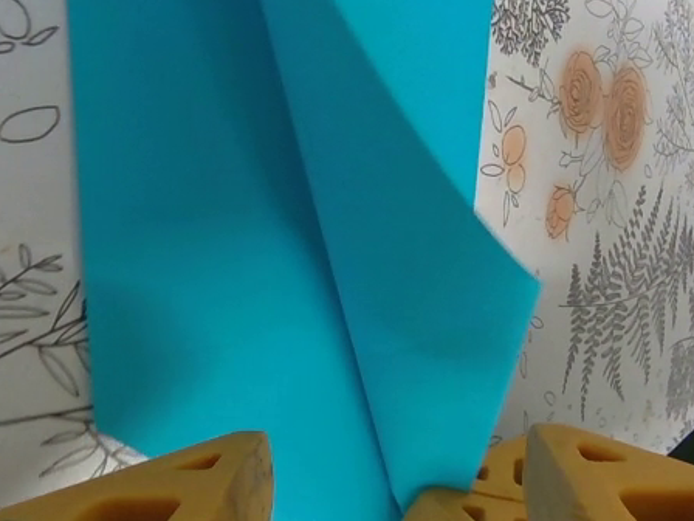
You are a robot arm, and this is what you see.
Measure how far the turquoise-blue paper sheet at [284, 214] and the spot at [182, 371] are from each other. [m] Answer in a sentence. A string stretched from the turquoise-blue paper sheet at [284, 214] to the spot at [182, 371] would measure 0.033 m.
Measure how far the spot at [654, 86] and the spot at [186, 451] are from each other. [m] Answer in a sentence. A string stretched from the spot at [654, 86] to the spot at [186, 451] would measure 0.233 m.
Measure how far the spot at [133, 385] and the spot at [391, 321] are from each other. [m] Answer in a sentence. A string stretched from the spot at [133, 385] to the spot at [391, 321] would measure 0.049 m.
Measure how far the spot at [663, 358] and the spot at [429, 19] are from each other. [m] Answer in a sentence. A string stretched from the spot at [663, 358] to the spot at [429, 19] would measure 0.250 m.
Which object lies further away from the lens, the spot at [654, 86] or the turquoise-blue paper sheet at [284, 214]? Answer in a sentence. Of the spot at [654, 86] and the turquoise-blue paper sheet at [284, 214], the one with the larger depth is the spot at [654, 86].
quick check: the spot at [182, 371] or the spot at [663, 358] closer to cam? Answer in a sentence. When the spot at [182, 371] and the spot at [663, 358] are compared by distance to the camera, the closer is the spot at [182, 371].
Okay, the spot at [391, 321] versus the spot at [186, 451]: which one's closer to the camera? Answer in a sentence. For the spot at [391, 321] versus the spot at [186, 451], closer to the camera is the spot at [186, 451].
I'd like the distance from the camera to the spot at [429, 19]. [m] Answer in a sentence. The estimated depth of the spot at [429, 19] from the camera is 0.134 m.
